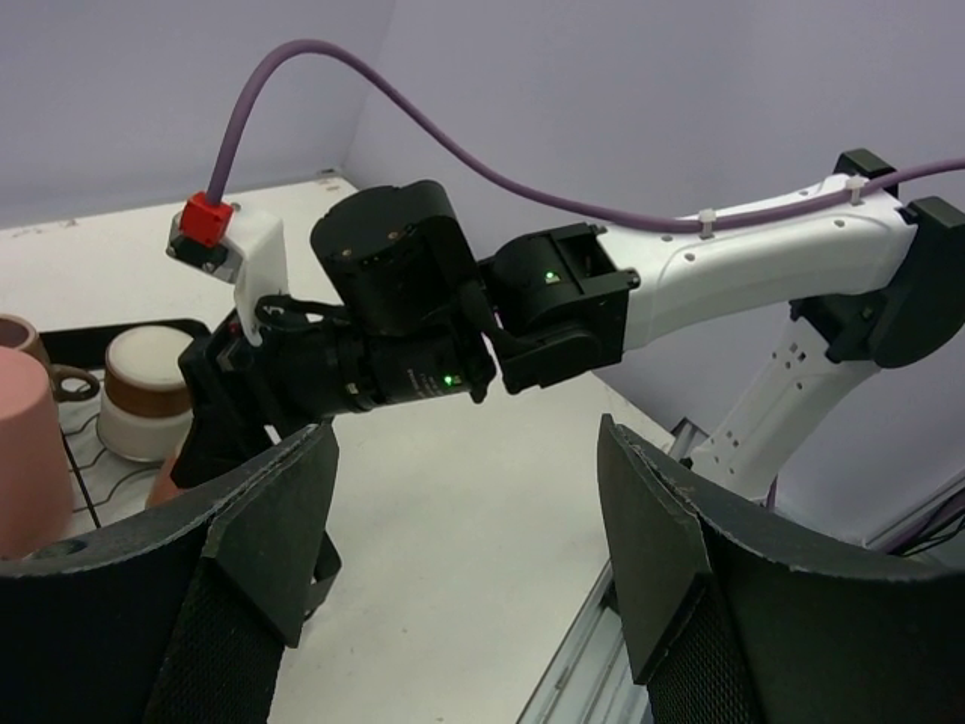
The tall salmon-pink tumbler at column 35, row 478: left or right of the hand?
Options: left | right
left
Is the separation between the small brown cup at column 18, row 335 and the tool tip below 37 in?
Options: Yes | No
Yes
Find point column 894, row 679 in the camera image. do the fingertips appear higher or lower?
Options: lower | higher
higher
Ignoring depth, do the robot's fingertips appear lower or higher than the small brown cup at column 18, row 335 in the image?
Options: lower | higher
lower
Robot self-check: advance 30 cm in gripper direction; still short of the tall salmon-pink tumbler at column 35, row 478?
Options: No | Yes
No
